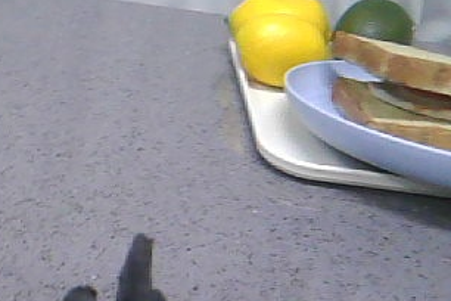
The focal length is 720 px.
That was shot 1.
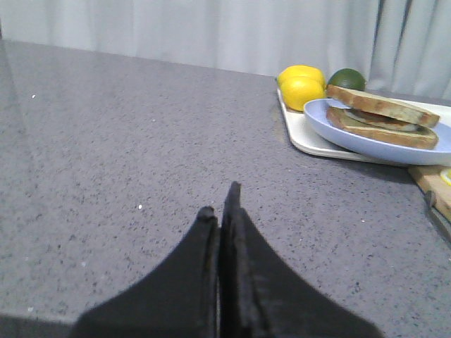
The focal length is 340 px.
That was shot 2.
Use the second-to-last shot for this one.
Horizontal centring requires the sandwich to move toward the left.
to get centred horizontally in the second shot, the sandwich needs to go left.
